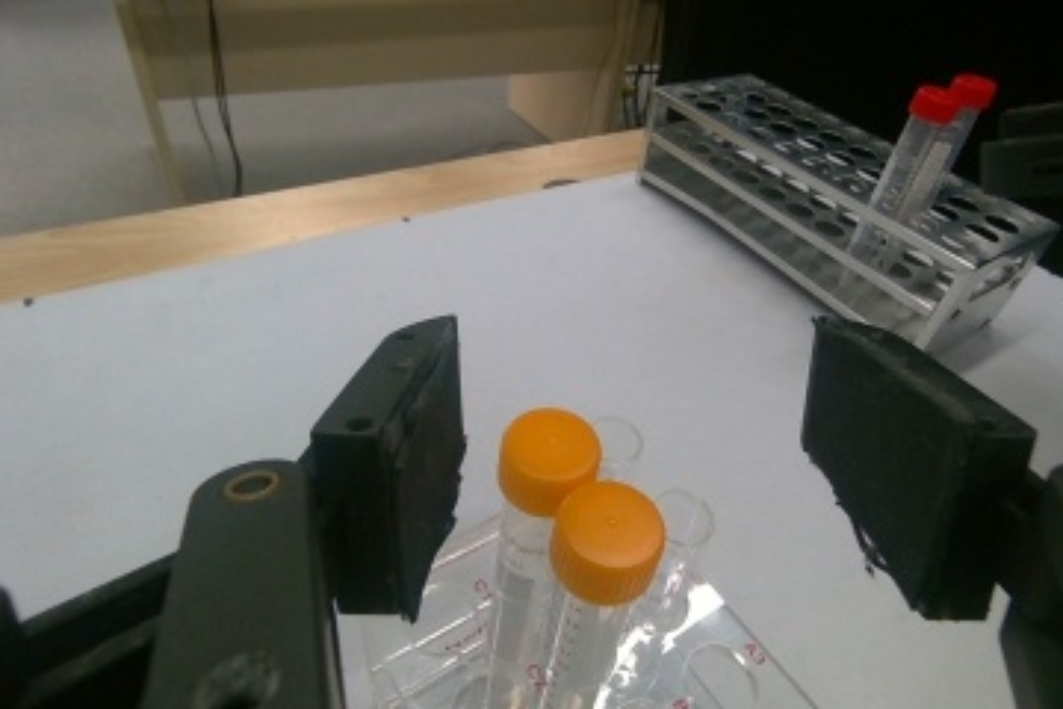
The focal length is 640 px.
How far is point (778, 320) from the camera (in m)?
0.383
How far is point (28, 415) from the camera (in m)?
0.264
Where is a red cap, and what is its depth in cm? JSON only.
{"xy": [931, 104], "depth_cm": 31.0}
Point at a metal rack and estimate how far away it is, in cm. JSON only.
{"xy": [922, 296], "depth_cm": 33.9}
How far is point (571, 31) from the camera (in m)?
1.663
